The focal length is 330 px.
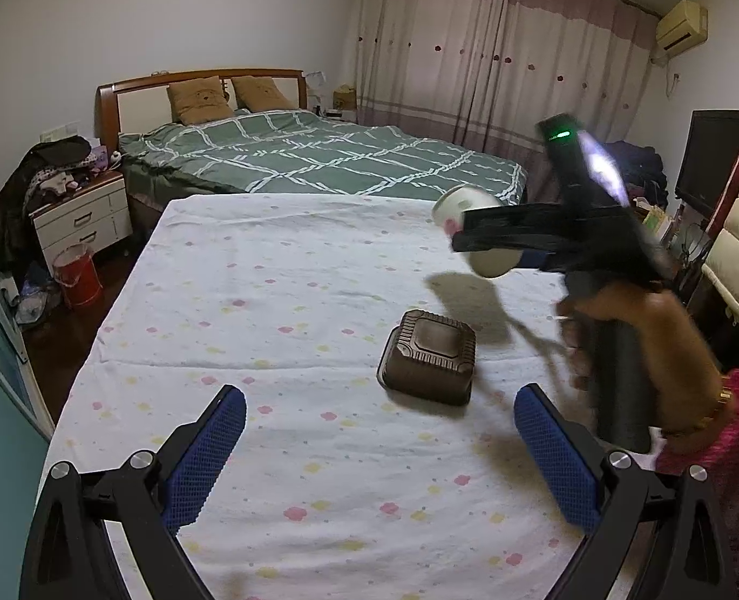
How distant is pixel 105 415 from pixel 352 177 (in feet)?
3.930

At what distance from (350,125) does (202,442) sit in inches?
102.46

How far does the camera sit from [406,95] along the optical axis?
282.6 cm

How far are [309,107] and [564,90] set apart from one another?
245.3cm

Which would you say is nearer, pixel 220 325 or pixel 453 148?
pixel 220 325

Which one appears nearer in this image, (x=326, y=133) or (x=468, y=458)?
(x=468, y=458)

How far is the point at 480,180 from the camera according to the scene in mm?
1449

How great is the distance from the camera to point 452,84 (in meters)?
2.584

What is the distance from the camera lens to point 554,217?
16.9 centimetres

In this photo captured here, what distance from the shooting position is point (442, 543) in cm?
14.0

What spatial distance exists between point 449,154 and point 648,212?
51.00 inches

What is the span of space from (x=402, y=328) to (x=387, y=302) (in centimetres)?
7.3

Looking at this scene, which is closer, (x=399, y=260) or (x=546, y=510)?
(x=546, y=510)

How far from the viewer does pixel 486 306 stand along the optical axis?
0.325m

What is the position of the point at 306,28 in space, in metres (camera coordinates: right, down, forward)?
(-0.610, -2.551, 2.313)

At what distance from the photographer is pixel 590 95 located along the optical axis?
2007 mm

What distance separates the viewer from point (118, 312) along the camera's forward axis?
0.246 metres

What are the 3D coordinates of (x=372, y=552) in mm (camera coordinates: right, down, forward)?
(1, 130, 135)

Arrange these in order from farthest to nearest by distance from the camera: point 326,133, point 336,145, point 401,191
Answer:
point 326,133 → point 336,145 → point 401,191

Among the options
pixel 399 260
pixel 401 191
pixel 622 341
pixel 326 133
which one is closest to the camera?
pixel 622 341

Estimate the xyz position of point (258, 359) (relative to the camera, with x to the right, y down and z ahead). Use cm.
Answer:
(-8.2, 4.4, 23.3)

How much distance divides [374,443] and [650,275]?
0.194 metres

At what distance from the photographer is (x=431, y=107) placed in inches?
109.63
